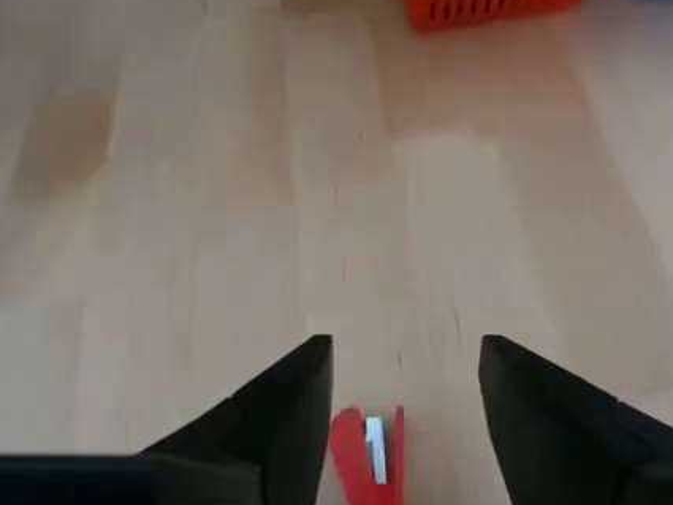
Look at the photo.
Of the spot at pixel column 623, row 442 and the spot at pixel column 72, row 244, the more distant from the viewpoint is the spot at pixel column 72, row 244.
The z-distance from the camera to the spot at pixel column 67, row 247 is two hundred thirty-six millimetres.
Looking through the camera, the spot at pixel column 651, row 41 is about two hundred forty-nine millimetres away.
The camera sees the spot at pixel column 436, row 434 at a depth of one hundred seventy-three millimetres.
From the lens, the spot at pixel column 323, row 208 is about two hundred twenty-seven millimetres away.
